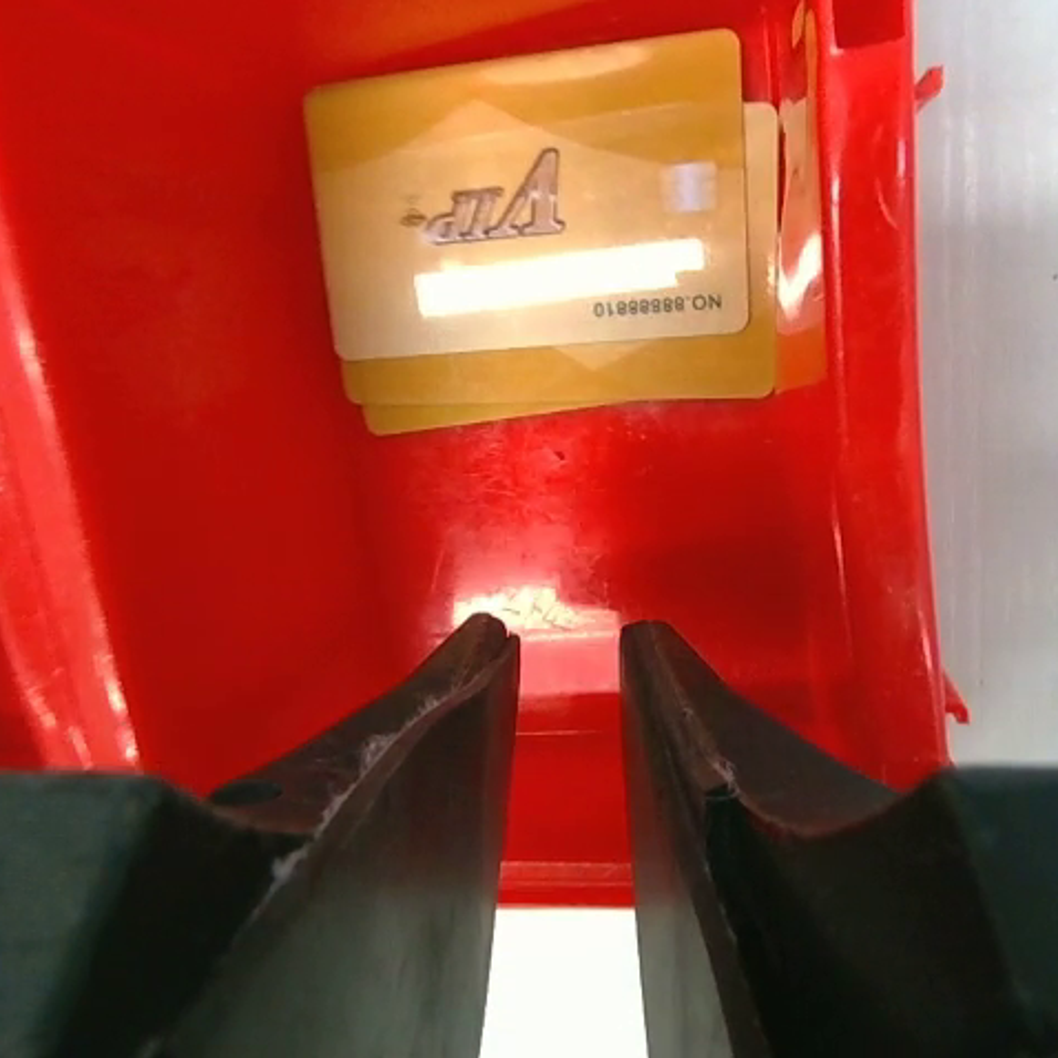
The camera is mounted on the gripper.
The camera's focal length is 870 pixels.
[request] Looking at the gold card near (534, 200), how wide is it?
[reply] 5cm
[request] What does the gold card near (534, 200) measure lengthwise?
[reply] 8cm
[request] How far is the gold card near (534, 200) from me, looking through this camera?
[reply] 17cm
